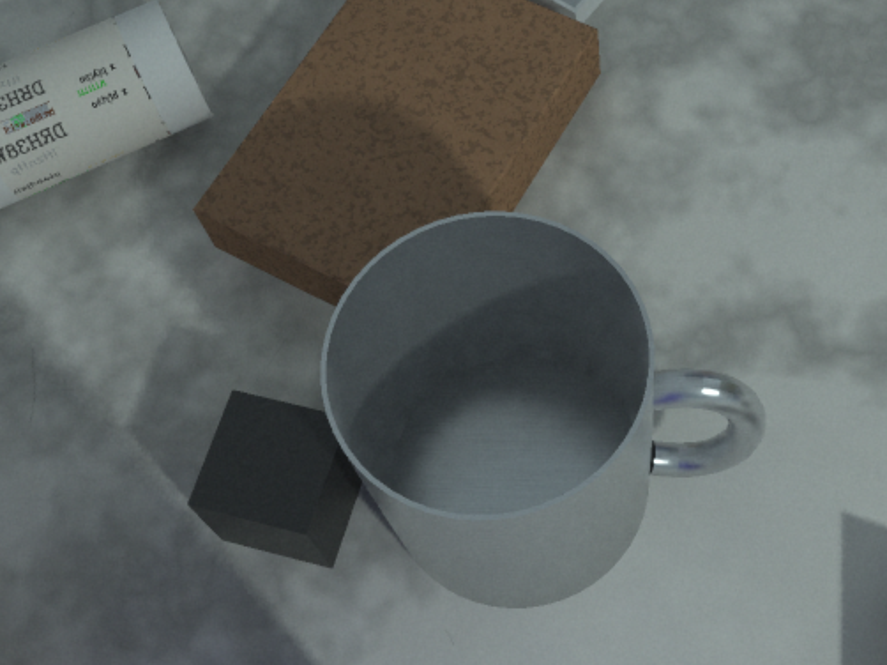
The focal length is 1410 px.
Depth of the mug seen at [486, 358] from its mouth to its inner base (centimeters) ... 8.7
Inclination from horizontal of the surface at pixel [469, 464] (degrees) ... 0
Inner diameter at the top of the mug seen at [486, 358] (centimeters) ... 7.9
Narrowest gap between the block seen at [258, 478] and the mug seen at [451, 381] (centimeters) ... 0.6
